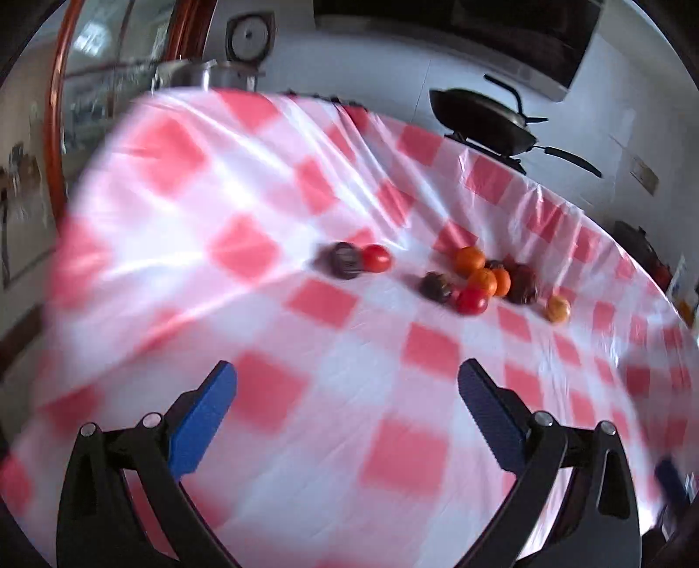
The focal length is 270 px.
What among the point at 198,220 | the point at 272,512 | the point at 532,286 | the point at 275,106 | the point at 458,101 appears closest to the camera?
the point at 272,512

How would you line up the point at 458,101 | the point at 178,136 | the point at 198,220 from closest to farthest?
the point at 178,136
the point at 198,220
the point at 458,101

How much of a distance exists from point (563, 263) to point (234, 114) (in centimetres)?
47.3

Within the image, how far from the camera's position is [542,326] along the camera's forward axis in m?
0.33

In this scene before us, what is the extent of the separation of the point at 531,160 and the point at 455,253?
72.4 centimetres

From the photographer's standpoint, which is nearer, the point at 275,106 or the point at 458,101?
the point at 275,106

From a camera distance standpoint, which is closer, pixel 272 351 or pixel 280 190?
pixel 272 351

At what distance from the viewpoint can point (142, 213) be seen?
148 millimetres

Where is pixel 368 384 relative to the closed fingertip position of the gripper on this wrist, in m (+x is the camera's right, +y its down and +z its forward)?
(0.015, 0.039, 0.065)

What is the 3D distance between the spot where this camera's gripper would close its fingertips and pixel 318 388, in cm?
6.8

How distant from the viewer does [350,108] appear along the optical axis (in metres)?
0.35

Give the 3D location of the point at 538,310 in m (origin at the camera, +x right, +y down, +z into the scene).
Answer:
(0.308, 0.037, 0.360)

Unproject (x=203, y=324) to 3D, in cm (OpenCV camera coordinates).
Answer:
(-11.9, 3.0, 19.6)

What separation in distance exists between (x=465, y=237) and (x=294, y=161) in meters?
0.27

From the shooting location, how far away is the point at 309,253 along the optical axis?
0.973 ft

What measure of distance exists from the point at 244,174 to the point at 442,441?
273 mm

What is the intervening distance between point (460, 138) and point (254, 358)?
0.64 m

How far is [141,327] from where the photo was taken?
0.16 metres

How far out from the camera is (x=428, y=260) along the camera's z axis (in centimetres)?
37.9

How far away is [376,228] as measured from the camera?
0.36 metres

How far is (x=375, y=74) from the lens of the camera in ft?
2.49

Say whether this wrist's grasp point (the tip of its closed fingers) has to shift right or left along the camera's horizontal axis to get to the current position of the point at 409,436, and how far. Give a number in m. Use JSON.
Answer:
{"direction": "right", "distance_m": 0.043}

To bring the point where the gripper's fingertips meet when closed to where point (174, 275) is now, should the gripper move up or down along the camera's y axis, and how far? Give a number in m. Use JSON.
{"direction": "up", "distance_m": 0.045}

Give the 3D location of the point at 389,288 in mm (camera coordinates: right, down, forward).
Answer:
(45, 1, 302)

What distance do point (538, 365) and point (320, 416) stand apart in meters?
0.27

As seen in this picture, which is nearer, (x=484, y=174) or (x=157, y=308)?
(x=157, y=308)

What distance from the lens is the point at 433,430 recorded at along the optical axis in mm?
173
